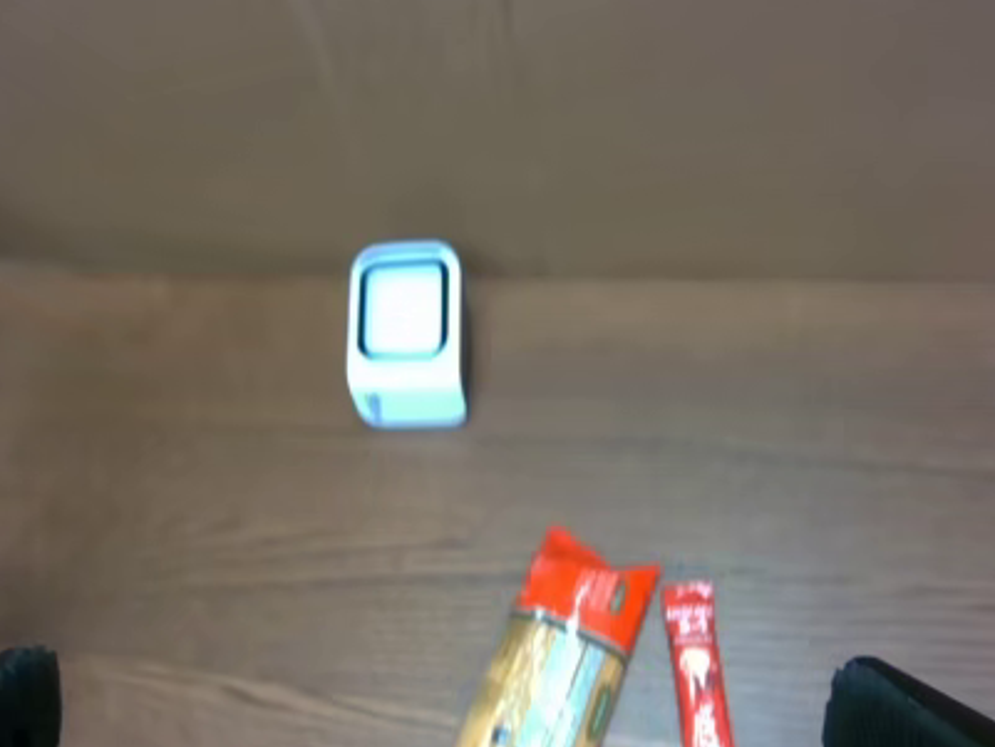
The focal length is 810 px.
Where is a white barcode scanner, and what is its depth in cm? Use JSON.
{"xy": [405, 311], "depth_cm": 62.4}
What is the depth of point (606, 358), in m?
0.654
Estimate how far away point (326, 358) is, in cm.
71.5
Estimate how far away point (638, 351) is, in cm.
65.2
